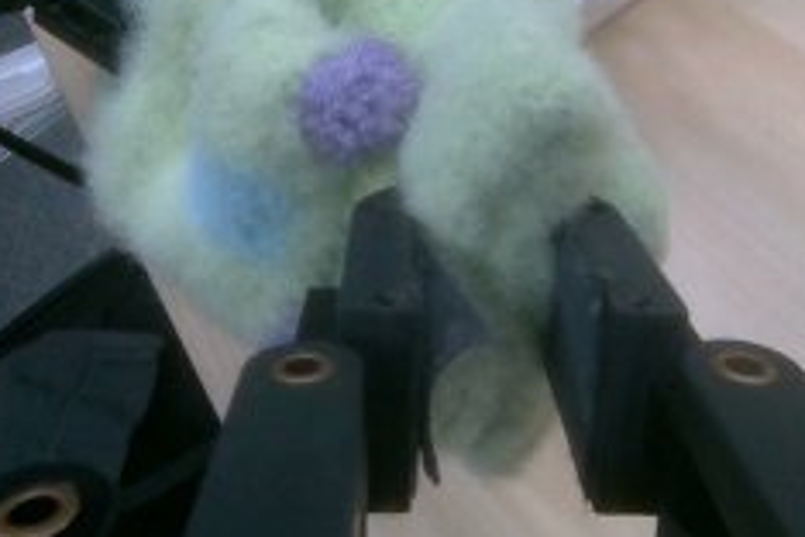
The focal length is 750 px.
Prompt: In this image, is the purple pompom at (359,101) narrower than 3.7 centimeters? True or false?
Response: true

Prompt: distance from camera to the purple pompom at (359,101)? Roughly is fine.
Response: 0.09 meters

